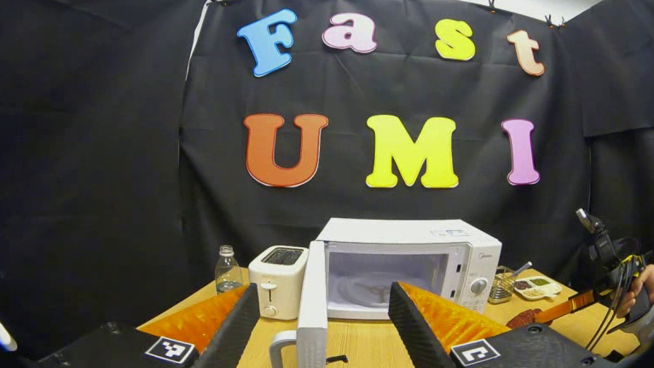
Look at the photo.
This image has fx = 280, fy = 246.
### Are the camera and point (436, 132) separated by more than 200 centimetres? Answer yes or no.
No

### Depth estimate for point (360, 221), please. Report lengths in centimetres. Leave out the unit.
74

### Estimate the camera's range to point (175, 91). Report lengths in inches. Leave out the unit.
33

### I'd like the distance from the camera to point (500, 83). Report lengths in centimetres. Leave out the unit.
88

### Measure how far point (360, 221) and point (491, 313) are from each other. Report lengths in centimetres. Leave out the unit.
47

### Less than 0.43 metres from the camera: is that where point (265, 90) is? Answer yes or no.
No

